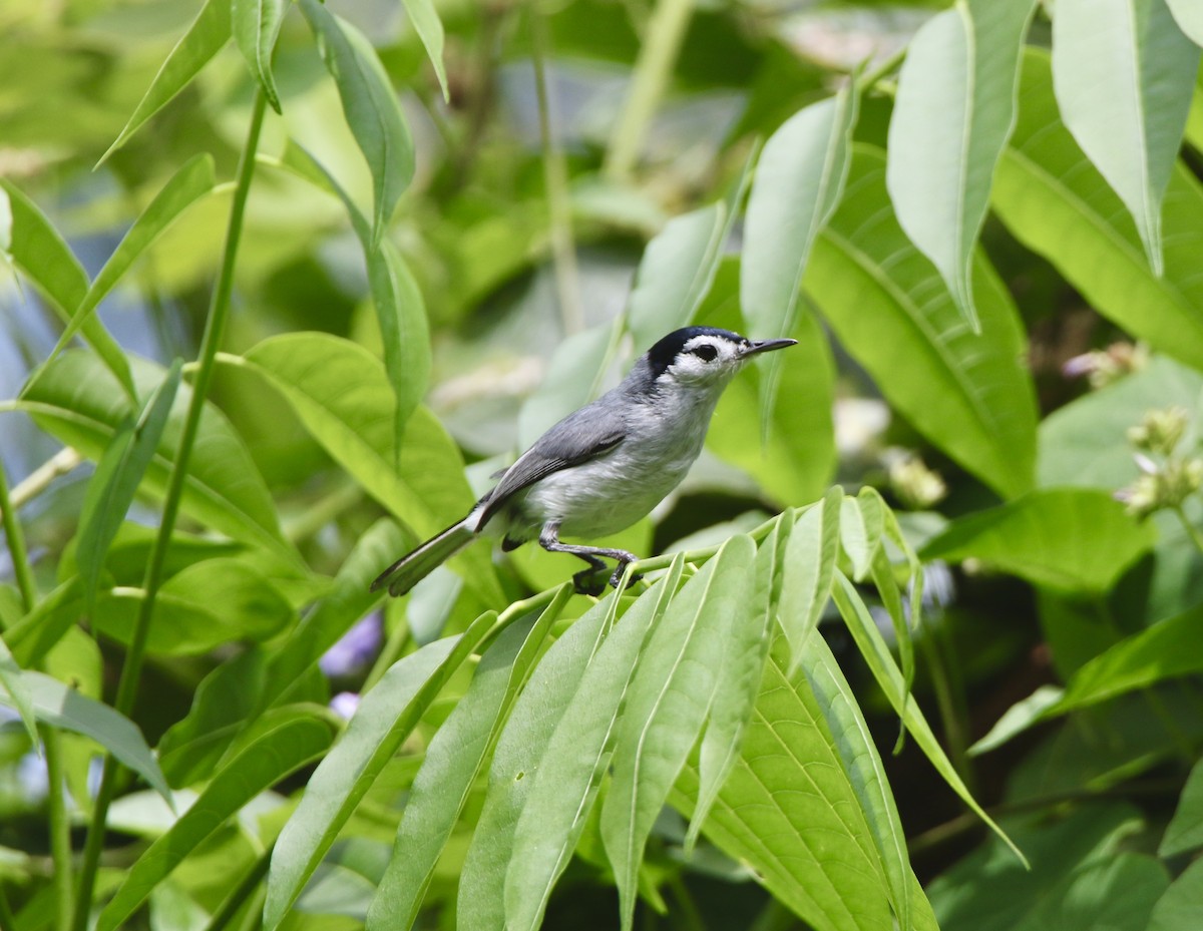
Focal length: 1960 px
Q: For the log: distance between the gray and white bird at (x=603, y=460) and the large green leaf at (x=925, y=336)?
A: ~0.091 m
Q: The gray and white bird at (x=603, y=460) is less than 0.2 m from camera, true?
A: no
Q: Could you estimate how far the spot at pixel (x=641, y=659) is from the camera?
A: ~0.332 m
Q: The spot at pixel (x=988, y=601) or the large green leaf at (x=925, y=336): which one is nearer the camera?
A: the large green leaf at (x=925, y=336)
